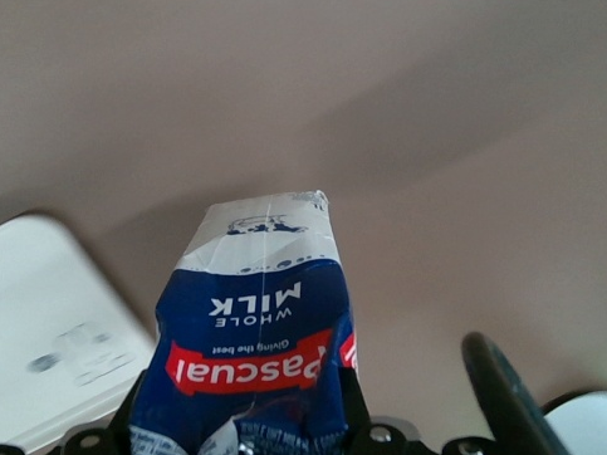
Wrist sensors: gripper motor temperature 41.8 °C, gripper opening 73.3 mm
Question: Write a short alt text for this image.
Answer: Upside-down Pascual whole milk carton at a black gripper against a plain background.

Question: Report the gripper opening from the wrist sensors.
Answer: The gripper opening is 73.3 mm.

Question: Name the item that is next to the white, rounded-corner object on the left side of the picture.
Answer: A blue and white milk carton

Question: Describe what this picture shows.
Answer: An upside-down blue and white Pascual whole milk carton is seen between black gripper parts, with a plain greyish-beige surface behind it and a white rounded-corner object at the left.

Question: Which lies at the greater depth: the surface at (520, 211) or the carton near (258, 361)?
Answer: surface at (520, 211)

